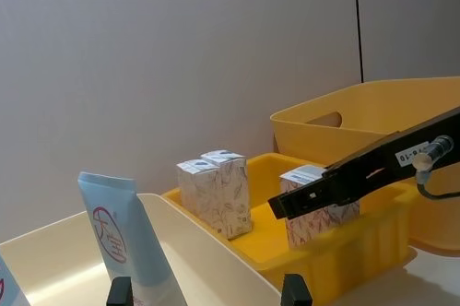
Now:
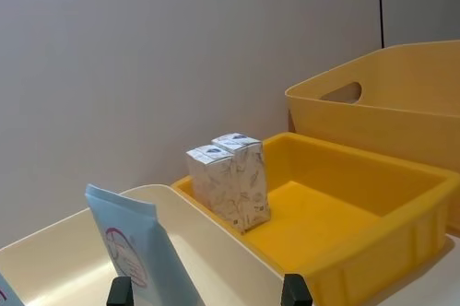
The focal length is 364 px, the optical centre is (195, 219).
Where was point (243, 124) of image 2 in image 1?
[230, 144]
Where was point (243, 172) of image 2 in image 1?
[228, 184]
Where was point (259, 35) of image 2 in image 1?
[248, 64]
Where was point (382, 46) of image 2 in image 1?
[361, 81]
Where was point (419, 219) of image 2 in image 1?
[380, 225]
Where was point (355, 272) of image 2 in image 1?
[321, 270]
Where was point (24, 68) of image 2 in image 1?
[32, 80]
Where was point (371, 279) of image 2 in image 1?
[337, 280]
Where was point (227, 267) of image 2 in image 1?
[206, 267]
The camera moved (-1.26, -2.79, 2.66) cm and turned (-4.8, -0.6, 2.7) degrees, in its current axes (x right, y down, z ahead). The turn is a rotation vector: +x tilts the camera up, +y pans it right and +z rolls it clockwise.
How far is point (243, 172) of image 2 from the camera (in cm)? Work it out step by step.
Same point in image 1: (228, 184)
Lens distortion: small
Without the rotation = (228, 184) rotated by (4.8, 0.6, -2.7) degrees = (230, 151)
Disparity in y = 151 - 172 = -21 px
Pixels from centre = 151 - 219 = -68 px
Depth = (focal length * move down - pixels from centre * move ahead) / disparity = (364 * (-2.79) - (-68) * 2.66) / (-21) = (-1015.56 - (-180.88)) / (-21) = -834.68 / (-21) = 39.7 cm
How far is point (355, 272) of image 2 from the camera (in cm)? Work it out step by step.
Same point in image 1: (321, 270)
Lens distortion: small
Without the rotation = (321, 270) rotated by (4.8, 0.6, -2.7) degrees = (326, 233)
Disparity in y = 233 - 272 = -39 px
Pixels from centre = 233 - 219 = 14 px
Depth = (focal length * move down - pixels from centre * move ahead) / disparity = (364 * (-2.79) - 14 * 2.66) / (-39) = (-1015.56 - 37.24) / (-39) = -1052.8 / (-39) = 27.0 cm
